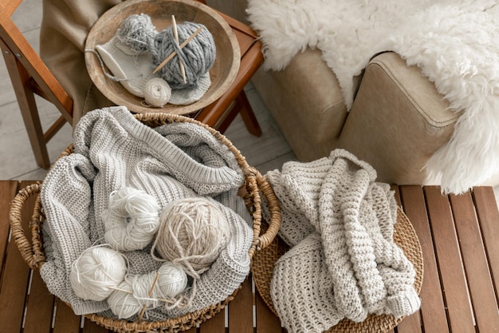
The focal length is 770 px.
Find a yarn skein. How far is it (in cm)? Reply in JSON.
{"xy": [192, 234], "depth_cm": 164.6}
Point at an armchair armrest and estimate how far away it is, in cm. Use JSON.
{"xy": [396, 120], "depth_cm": 186.8}
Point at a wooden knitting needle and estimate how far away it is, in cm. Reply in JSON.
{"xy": [178, 43], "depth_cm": 187.1}
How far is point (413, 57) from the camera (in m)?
1.855
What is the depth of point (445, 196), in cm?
195.8
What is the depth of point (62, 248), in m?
1.681
